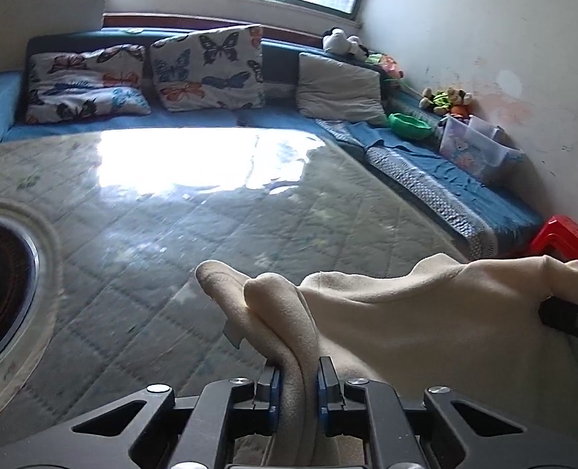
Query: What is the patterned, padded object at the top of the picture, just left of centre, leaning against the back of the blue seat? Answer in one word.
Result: Cushion
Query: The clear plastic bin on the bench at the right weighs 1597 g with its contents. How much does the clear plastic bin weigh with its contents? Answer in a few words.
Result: 1597 g
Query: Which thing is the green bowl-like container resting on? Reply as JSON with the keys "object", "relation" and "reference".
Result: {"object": "green container", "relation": "on", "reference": "blue bench seat"}
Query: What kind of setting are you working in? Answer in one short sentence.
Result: You are indoors at a grey table with a blue cushioned bench around it.
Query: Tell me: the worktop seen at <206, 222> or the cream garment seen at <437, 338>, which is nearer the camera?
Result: cream garment
